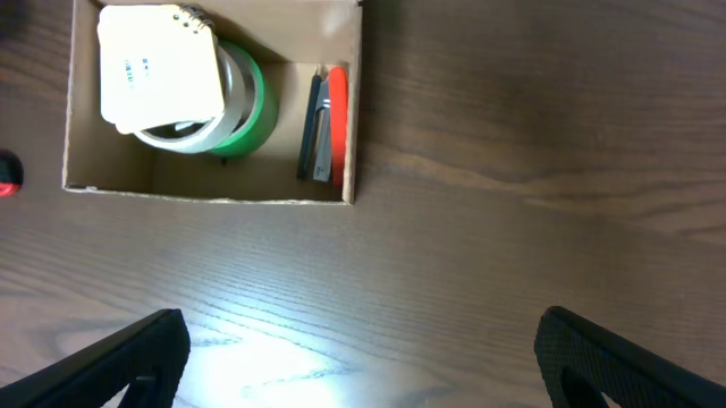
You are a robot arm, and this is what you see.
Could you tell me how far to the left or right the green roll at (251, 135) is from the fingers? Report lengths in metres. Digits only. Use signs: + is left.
+0.090
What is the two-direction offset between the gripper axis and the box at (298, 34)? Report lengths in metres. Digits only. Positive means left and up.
(+0.049, +0.072)
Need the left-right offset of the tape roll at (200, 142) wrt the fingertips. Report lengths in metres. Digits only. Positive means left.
+0.118
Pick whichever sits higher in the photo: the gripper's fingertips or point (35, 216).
point (35, 216)
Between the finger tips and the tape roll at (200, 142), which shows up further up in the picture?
the tape roll at (200, 142)
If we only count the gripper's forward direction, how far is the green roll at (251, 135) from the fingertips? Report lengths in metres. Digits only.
0.223
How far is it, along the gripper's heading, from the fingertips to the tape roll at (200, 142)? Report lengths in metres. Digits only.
0.189
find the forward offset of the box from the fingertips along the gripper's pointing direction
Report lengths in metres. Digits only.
0.245
